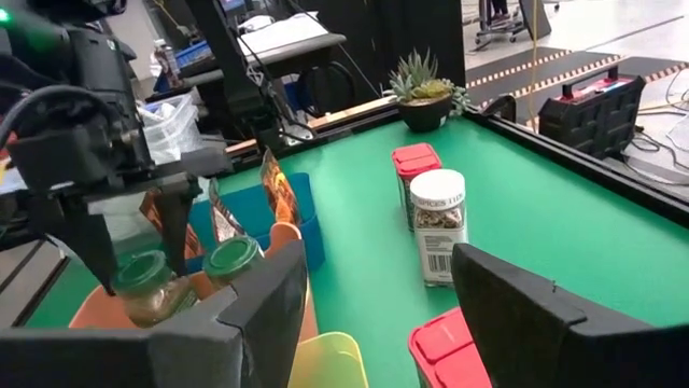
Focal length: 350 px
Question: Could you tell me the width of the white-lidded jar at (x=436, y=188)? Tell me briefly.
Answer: Looks like 44 millimetres.

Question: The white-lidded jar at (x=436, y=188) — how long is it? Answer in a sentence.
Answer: I'd say 109 millimetres.

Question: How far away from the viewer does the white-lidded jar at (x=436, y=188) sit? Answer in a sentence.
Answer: It's about 288 millimetres away.

